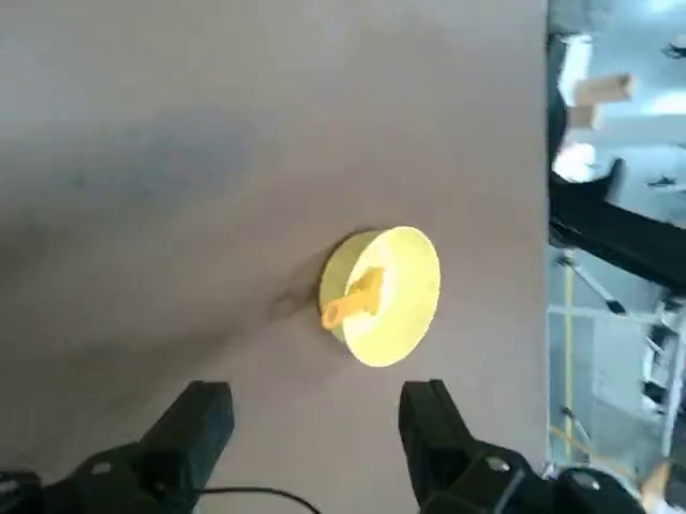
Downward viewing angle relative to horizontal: 47°
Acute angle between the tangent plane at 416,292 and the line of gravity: 23°
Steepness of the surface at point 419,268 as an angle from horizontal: 68°
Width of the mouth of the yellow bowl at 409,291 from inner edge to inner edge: 4.4 in
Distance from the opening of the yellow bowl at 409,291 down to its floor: 1.6 in
